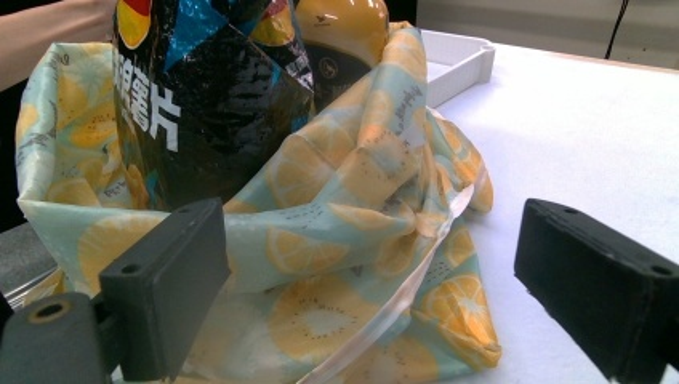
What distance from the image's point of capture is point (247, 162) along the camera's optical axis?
13.7 centimetres

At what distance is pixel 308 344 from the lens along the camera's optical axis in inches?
5.00

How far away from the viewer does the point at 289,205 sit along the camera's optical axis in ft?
0.456

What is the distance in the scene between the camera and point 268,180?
136mm

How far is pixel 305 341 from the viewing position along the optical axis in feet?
0.421

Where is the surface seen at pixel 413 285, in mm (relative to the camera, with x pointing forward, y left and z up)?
(125, -27, -34)

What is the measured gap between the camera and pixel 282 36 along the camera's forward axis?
0.129 m

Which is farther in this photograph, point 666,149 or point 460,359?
point 666,149

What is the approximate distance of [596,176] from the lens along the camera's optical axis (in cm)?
25.0

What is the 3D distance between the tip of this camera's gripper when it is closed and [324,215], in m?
0.022

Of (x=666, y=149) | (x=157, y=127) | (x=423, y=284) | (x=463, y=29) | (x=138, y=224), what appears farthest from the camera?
(x=463, y=29)

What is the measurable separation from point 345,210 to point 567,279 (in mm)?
74

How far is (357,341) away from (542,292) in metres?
0.058

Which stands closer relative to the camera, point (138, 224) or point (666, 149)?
point (138, 224)

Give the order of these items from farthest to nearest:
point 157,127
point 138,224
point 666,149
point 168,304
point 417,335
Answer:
point 666,149, point 417,335, point 157,127, point 138,224, point 168,304

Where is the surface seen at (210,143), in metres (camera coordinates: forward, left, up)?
(0.129, 0.047, 0.018)

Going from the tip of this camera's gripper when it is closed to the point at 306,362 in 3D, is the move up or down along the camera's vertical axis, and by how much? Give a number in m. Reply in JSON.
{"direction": "down", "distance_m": 0.054}

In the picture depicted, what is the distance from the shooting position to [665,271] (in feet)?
0.203

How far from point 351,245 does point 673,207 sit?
0.226m

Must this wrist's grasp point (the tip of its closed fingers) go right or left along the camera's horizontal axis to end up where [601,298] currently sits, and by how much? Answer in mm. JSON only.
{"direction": "right", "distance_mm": 44}

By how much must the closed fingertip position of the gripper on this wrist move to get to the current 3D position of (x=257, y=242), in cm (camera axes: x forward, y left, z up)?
(0.7, 3.7, -1.1)

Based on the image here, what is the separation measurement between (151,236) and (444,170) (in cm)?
16.2

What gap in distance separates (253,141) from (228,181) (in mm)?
19

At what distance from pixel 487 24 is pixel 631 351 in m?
1.626

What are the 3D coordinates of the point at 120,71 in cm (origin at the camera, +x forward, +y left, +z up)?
(13.5, 8.5, 4.7)

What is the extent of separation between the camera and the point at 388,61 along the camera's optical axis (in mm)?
177

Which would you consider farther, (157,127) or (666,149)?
(666,149)
